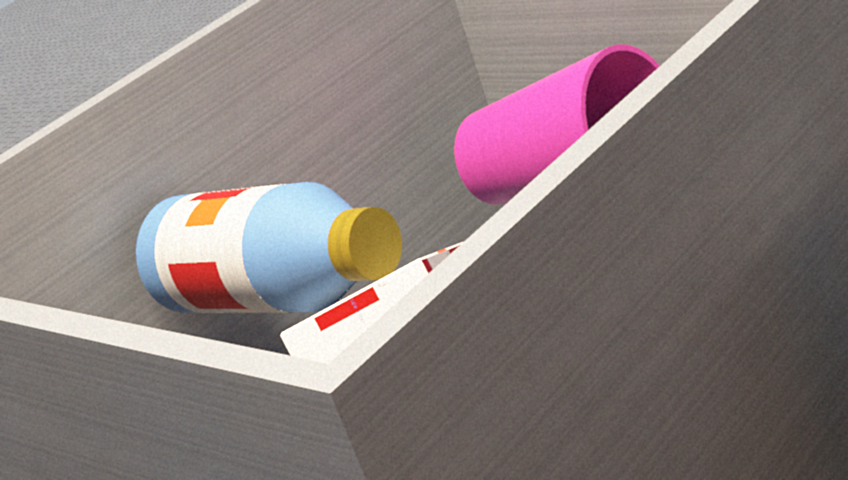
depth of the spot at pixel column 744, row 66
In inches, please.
19.4 in
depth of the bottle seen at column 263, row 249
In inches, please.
23.0 in
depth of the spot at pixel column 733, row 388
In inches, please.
19.9 in
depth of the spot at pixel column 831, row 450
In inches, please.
22.3 in
